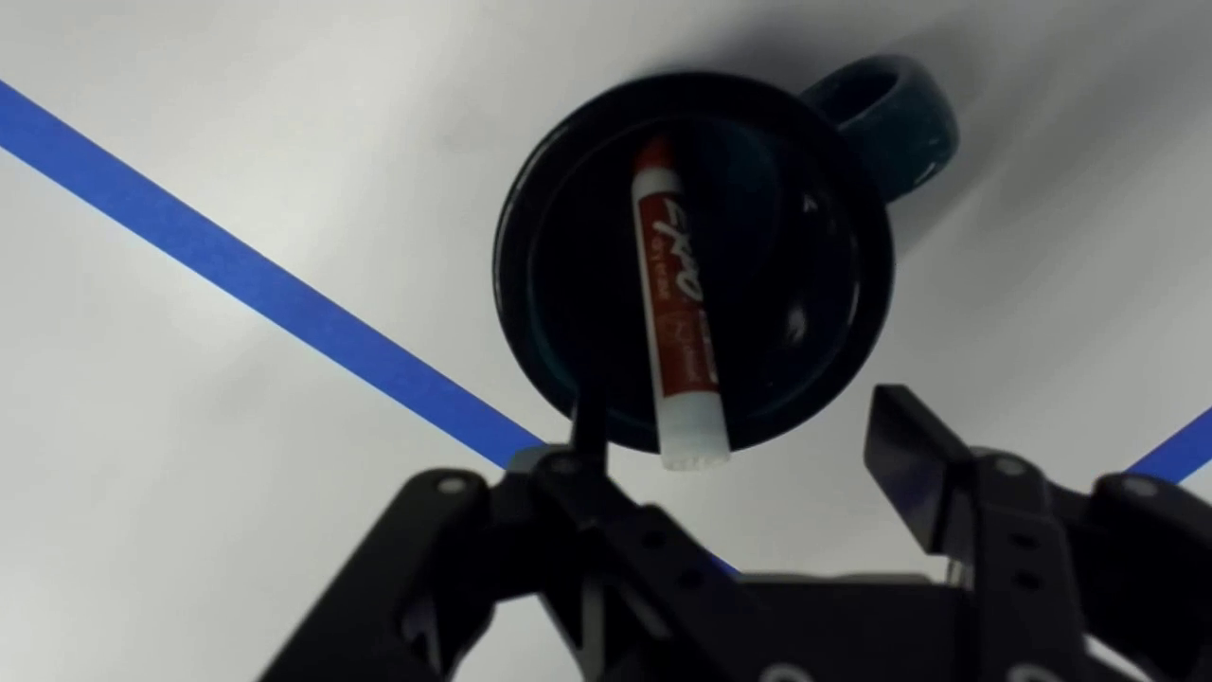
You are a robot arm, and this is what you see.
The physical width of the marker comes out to 1.7 cm.
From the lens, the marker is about 19.5 cm away.
